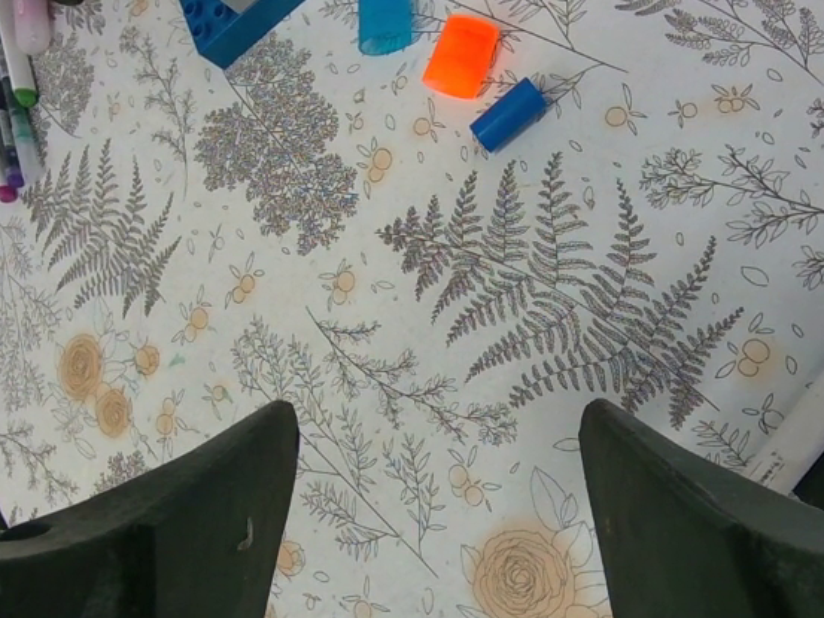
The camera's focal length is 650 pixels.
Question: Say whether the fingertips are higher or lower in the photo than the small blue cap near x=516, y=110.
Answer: Lower.

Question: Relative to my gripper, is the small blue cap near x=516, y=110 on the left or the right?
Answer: Right.

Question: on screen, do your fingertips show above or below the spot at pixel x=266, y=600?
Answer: Above.

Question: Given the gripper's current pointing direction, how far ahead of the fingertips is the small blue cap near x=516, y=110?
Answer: 157 millimeters.

